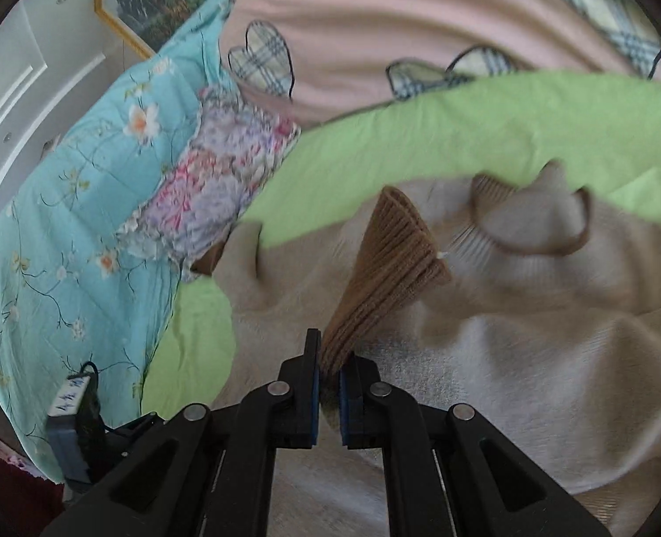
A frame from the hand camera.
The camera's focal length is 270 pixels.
farther object (the brown-edged neckline | point 139,151): point 139,151
floral pillow pixel: 223,174
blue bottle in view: NO
farther of point 490,167 and point 302,476: point 490,167
camera-to-point 275,199 distance (millimeters): 439
